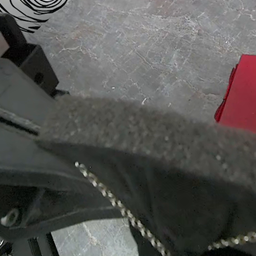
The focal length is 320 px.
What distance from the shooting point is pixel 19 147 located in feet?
0.370

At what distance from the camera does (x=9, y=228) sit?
145 mm

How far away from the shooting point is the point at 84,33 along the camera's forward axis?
542 millimetres

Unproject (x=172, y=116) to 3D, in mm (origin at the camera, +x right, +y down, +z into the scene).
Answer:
(9, -2, 63)

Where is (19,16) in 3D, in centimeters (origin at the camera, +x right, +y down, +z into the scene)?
(-21.6, -21.6, 67.4)

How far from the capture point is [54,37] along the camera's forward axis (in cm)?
58.3

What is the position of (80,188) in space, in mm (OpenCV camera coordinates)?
(-14, 18, 114)

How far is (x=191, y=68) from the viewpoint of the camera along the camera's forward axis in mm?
383

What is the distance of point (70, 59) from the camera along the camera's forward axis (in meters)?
0.527

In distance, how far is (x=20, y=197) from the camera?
145 millimetres

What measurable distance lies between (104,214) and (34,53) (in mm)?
84

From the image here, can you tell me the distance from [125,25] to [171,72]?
14.1 centimetres

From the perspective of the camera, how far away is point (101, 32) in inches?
20.37

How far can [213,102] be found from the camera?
0.344 meters
